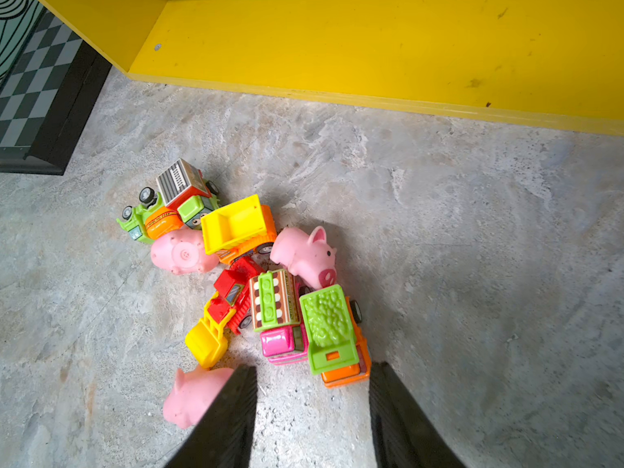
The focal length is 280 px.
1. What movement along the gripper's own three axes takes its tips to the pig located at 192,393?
Move the gripper 0.067 m to the left, 0.066 m down and 0.036 m forward.
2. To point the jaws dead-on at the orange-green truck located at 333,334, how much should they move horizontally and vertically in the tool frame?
The in-plane displacement from the gripper axis to the orange-green truck located at 333,334 amounts to 0.013 m to the right and 0.024 m down.
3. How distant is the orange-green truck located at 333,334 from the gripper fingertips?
approx 0.048 m
